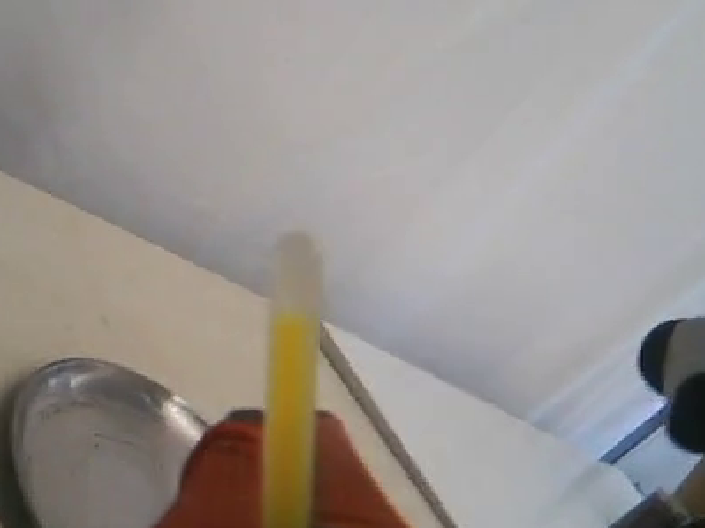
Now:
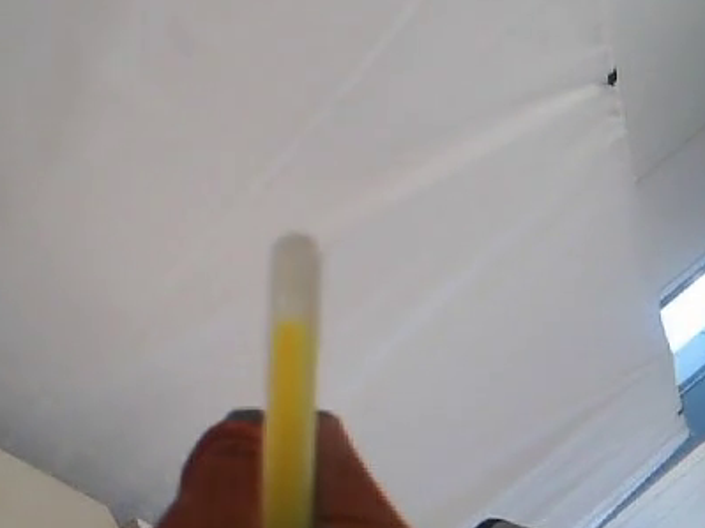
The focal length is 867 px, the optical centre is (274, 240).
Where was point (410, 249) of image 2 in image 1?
[589, 27]
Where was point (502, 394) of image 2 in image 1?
[695, 179]
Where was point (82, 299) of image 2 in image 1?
[247, 112]
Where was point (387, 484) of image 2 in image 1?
[569, 280]
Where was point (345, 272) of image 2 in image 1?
[516, 60]
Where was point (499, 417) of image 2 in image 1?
[691, 204]
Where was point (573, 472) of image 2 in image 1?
out of view
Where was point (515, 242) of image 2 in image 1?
out of view
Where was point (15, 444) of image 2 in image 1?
[200, 258]
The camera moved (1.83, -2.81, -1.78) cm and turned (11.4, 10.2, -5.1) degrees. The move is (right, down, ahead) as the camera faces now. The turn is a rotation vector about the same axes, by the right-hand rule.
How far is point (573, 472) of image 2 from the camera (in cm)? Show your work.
Same point in image 1: out of view, so can't triangulate
Estimated depth: about 227.5 cm
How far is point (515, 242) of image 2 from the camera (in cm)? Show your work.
Same point in image 1: out of view, so can't triangulate
Estimated depth: about 150.7 cm
